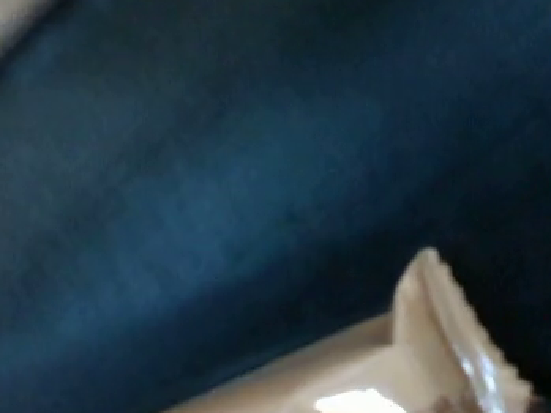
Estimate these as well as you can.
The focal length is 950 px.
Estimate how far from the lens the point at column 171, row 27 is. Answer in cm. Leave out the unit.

14.4

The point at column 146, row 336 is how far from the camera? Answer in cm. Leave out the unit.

15.1

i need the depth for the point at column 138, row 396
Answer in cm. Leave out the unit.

15.2

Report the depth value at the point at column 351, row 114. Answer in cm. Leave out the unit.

13.8

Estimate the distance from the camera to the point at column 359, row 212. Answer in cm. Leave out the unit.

13.9

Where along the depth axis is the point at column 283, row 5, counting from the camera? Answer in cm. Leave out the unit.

13.9

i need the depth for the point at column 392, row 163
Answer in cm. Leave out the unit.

13.8

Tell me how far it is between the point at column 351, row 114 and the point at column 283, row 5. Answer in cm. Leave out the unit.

1.9

